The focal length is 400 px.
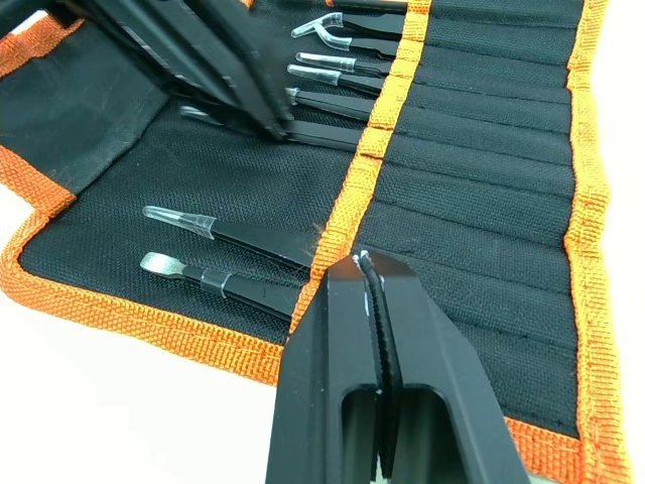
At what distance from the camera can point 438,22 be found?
0.172 m

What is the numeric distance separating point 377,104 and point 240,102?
0.048 m

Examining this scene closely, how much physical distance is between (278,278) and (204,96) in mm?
68

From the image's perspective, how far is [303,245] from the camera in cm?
11.2

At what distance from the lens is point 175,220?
0.123 m

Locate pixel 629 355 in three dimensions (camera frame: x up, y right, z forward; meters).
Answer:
(-0.028, 0.075, 0.094)

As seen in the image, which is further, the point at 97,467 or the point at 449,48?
the point at 449,48

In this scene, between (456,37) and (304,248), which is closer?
(304,248)

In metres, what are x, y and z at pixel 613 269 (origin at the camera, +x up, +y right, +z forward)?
(-0.008, 0.080, 0.106)

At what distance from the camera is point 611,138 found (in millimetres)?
128

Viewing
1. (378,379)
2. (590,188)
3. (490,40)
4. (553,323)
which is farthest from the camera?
(490,40)

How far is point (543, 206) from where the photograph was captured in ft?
0.358

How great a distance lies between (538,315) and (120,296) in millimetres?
110

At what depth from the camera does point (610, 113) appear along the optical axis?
5.28 inches

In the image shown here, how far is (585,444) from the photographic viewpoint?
3.24 inches

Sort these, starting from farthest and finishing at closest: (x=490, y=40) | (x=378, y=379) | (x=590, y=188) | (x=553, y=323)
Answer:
(x=490, y=40), (x=590, y=188), (x=553, y=323), (x=378, y=379)

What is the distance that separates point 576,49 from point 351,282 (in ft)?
0.493

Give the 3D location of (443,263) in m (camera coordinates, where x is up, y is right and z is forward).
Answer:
(-0.007, 0.034, 0.108)

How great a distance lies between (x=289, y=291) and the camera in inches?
4.16

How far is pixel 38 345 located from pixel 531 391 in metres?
0.129

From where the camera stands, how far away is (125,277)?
11.5 cm

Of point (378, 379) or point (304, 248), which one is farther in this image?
point (304, 248)

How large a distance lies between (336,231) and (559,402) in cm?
6.9
